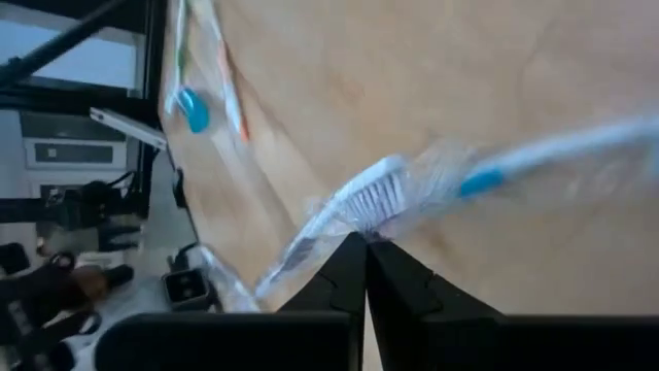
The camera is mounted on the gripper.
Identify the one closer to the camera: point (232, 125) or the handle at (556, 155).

handle at (556, 155)

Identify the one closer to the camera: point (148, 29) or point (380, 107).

point (380, 107)

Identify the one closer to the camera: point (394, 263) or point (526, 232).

point (394, 263)

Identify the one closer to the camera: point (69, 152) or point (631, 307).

point (631, 307)

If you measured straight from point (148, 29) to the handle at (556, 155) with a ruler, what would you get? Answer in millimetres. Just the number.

653

